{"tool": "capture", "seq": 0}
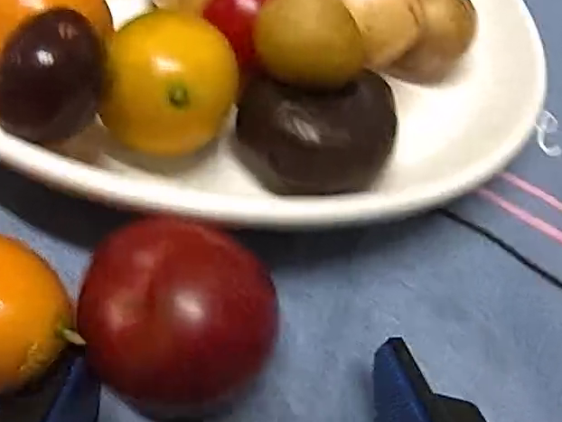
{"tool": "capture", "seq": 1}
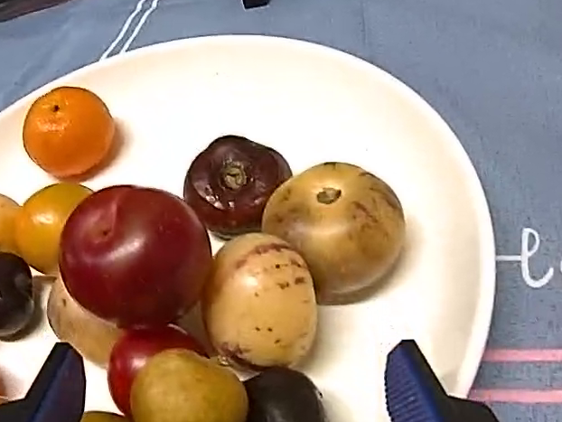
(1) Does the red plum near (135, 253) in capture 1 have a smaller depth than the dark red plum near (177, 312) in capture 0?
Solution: No
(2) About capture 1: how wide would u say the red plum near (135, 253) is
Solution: 1.6 inches
